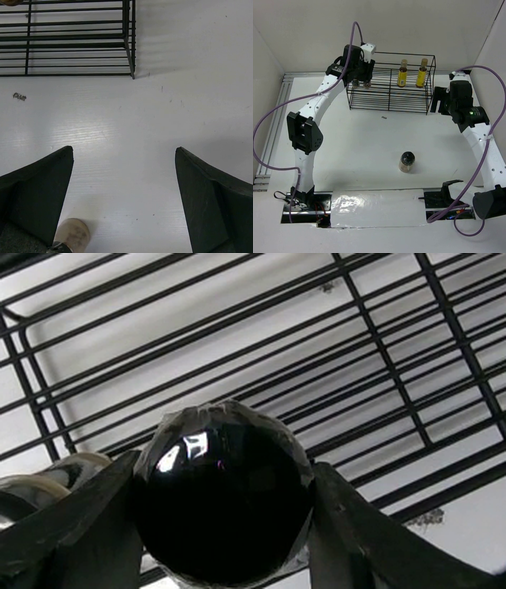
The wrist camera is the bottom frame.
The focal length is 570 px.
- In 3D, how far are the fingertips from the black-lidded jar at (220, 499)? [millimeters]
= 29
